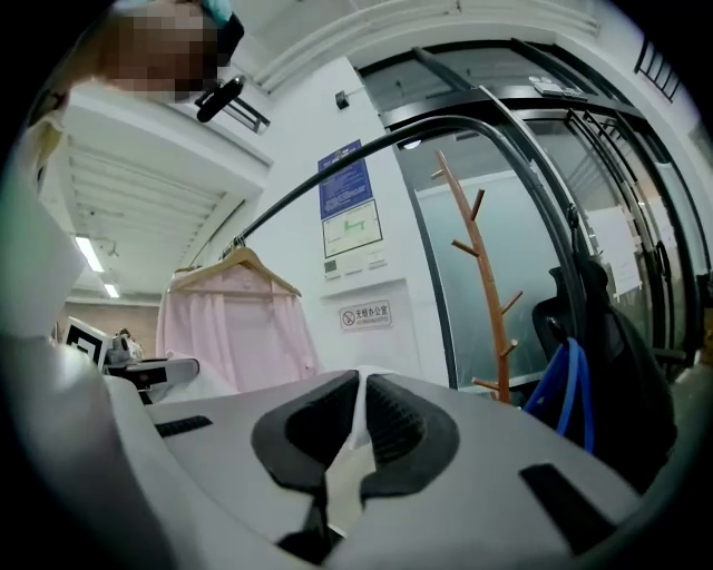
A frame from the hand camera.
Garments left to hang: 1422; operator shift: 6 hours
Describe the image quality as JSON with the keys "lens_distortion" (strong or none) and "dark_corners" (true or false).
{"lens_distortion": "strong", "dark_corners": true}
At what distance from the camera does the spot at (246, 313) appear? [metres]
0.453 m
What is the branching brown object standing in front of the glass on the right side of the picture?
A wooden coat stand
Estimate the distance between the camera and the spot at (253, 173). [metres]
1.118 m
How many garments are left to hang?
There are 1422 garments left to hang.
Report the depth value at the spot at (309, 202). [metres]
0.901 m
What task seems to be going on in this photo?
Someone seems to be using a gripper to handle clothes on a hanging rail.
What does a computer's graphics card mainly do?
It mainly processes and produces the images shown on the screen.
